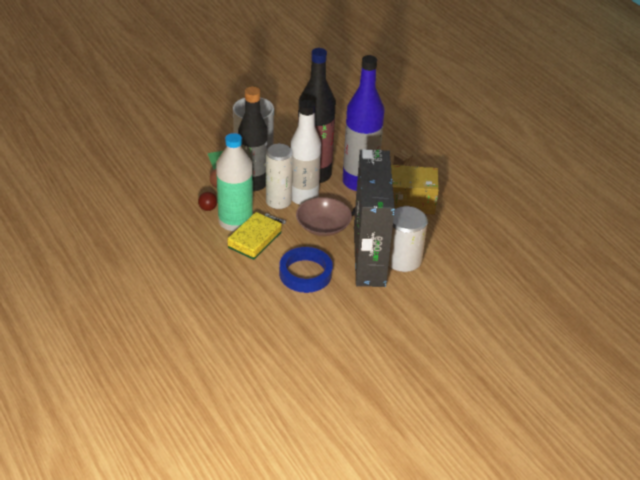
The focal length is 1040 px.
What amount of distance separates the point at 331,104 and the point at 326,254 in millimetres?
312

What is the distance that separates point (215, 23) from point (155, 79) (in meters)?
0.29

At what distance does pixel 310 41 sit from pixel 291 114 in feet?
1.06

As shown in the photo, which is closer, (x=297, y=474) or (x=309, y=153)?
(x=297, y=474)

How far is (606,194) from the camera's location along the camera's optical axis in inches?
87.26

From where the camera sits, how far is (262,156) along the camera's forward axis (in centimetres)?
213.0

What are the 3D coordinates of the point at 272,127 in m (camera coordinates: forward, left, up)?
(2.229, 0.102, 0.241)

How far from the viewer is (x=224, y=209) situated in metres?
2.06

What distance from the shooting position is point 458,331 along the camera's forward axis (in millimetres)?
1905

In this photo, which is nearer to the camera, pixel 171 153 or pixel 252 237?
pixel 252 237

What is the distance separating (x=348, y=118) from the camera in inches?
82.51

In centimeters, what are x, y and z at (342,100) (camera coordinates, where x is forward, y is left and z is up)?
(244.1, -5.3, 32.7)

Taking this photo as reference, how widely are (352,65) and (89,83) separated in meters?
0.63

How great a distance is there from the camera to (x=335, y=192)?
2.19 m

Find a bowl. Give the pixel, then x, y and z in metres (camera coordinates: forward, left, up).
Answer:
(323, 216), at (2.124, -0.007, 0.048)

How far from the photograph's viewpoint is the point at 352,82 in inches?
98.39

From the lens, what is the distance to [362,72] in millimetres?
2033

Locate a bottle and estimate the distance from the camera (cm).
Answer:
[362,121], 207.5 cm

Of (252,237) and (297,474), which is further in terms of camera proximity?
(252,237)
